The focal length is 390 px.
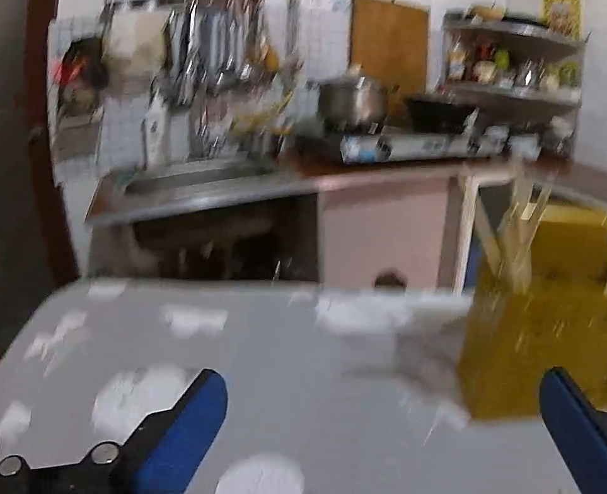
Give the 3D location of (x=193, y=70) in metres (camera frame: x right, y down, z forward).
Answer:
(-0.343, -0.516, 1.043)

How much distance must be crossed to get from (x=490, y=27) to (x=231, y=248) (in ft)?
4.98

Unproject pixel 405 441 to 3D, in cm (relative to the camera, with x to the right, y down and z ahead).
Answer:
(7.3, 14.8, 26.2)

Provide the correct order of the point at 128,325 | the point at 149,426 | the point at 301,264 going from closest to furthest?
the point at 149,426
the point at 128,325
the point at 301,264

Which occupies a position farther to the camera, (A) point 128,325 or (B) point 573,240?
(A) point 128,325

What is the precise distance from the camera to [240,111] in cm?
139.9

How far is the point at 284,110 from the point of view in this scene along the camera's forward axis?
149.2 centimetres

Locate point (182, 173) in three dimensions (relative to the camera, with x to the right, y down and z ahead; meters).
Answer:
(-0.392, -0.234, 1.193)

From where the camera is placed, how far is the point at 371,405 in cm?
30.0

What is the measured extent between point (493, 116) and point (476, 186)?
2.878ft

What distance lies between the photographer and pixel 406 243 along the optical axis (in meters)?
1.32

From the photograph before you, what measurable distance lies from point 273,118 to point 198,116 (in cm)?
29.8

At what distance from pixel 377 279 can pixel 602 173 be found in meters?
1.20

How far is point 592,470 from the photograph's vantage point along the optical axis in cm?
6.0

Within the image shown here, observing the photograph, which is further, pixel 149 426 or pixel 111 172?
pixel 111 172

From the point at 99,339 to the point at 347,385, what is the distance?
0.27 m

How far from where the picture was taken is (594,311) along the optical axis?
0.722 feet

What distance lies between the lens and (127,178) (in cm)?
116.9

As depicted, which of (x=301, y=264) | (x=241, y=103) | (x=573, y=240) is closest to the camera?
(x=573, y=240)

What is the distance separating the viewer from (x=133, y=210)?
2.772 ft

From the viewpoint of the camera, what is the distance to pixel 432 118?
1.39m

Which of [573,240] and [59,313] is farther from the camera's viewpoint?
[59,313]

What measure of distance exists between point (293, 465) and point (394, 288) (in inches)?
46.44
